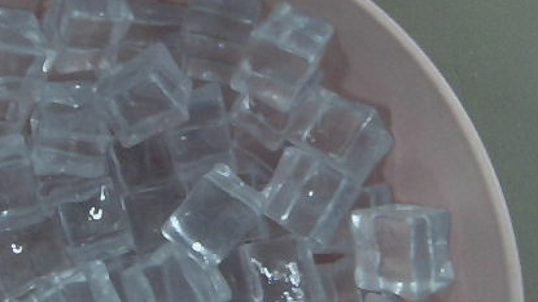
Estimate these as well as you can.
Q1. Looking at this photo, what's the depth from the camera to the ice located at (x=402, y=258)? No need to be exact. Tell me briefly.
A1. Depth: 18 centimetres.

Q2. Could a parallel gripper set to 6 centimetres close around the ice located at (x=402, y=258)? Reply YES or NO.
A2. YES.

